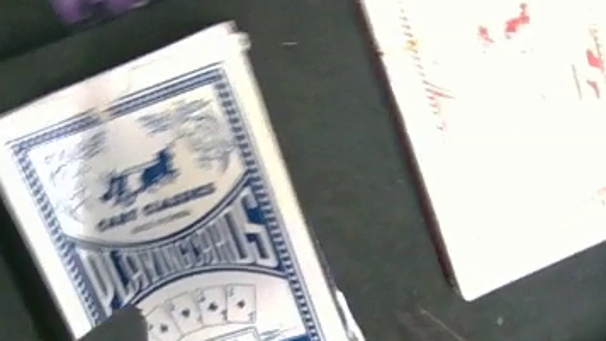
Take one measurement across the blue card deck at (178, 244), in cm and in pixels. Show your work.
Real size ≈ 6.5 cm
Opposite edges: (55, 296), (294, 197)
Apparent size = √((294 - 55)² + (296 - 197)²) = 259 px
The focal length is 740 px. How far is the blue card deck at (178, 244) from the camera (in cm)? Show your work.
Distance = focal length × real size / apparent size = 740 × 6.5 / 259 = 18.6 cm
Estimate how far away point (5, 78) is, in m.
0.178
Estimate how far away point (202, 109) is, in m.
0.170
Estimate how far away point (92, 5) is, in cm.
16.9
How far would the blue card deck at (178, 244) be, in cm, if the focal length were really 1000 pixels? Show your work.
Distance = focal length × real size / apparent size = 1000 × 6.5 / 259 = 25.1 cm
